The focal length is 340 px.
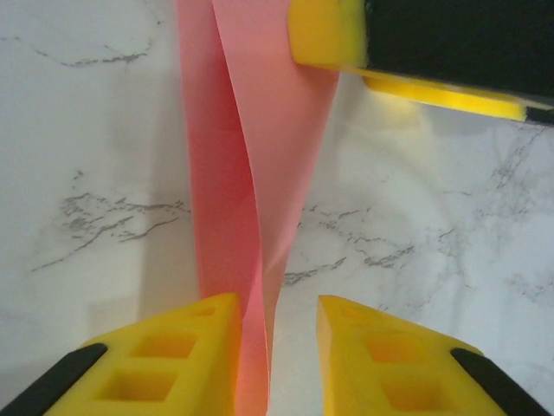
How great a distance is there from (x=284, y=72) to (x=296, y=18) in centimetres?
1.4

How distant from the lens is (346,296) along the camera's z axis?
120 mm

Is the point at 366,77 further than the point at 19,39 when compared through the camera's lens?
Yes

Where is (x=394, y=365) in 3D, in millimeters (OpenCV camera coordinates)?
(21, 28, 59)

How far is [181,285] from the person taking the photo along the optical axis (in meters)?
0.09

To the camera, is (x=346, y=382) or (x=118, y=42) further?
(x=118, y=42)

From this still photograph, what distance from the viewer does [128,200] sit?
8.2 cm

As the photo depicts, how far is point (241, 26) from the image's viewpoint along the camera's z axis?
0.09 m

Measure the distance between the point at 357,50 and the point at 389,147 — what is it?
82 mm

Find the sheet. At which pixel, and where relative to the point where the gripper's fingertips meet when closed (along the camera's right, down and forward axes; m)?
[259,130], offset (-0.006, -0.050, -0.002)

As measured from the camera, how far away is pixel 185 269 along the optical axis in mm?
89

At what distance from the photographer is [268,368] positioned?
0.10 m

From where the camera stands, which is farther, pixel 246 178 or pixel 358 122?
pixel 358 122

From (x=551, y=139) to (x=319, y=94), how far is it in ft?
0.72

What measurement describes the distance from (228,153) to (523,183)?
19.6 centimetres

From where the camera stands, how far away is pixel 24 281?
0.07 metres

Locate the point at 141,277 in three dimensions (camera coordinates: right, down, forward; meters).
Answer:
(-0.033, 0.017, 0.083)

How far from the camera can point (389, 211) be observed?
13.4 cm
